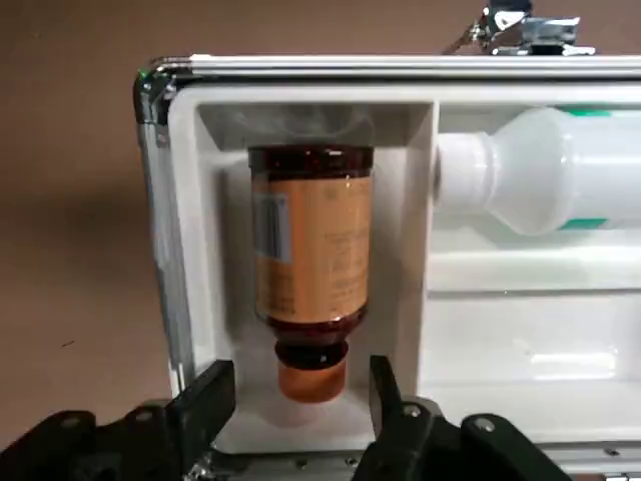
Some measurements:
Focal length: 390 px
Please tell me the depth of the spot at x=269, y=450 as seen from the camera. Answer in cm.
15.8cm
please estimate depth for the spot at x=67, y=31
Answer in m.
0.216m
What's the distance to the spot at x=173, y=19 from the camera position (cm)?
21.6cm
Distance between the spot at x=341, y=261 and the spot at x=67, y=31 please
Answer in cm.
21.3cm
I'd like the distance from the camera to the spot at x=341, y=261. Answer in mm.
129mm
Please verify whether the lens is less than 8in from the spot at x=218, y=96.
yes
